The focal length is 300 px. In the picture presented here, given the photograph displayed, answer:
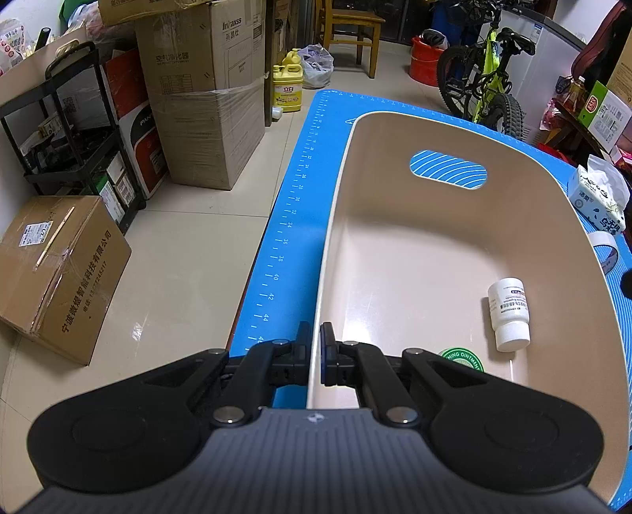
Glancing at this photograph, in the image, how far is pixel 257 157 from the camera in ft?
3.512

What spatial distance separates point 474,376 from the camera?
0.231ft

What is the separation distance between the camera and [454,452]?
1.70 inches

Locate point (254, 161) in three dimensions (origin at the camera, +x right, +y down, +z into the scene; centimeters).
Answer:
(-23.7, -36.4, 105.4)

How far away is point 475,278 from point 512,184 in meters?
0.101

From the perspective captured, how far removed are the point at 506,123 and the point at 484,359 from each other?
1.983 feet

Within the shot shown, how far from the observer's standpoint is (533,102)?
1.002 m

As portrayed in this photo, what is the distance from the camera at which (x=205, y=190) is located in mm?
953

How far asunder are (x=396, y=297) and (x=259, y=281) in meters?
0.122

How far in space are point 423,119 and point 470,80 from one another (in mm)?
1424

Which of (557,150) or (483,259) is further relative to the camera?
(557,150)

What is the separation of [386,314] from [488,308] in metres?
0.105

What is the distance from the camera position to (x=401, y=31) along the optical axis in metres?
2.235

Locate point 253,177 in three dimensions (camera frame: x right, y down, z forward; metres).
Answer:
(-0.227, -0.288, 1.002)

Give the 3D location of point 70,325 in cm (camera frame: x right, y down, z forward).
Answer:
(-59.0, 16.0, 50.4)

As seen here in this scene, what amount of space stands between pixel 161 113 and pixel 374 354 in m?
0.921

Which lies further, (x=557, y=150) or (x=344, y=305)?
(x=557, y=150)

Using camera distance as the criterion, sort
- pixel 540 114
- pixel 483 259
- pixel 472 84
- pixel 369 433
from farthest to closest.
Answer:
pixel 540 114 > pixel 472 84 > pixel 483 259 > pixel 369 433

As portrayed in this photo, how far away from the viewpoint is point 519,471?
0.107 feet

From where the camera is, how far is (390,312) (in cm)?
23.9

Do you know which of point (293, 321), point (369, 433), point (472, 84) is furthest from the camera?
point (472, 84)

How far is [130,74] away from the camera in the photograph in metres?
0.587

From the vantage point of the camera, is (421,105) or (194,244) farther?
(421,105)
